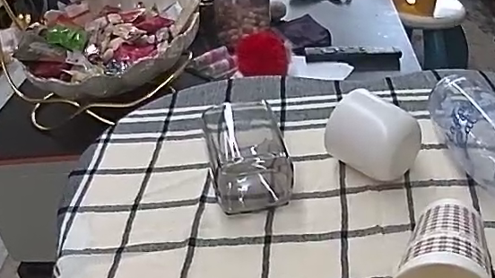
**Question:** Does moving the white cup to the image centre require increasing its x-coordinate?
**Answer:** no

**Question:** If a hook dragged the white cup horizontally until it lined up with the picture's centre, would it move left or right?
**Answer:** left

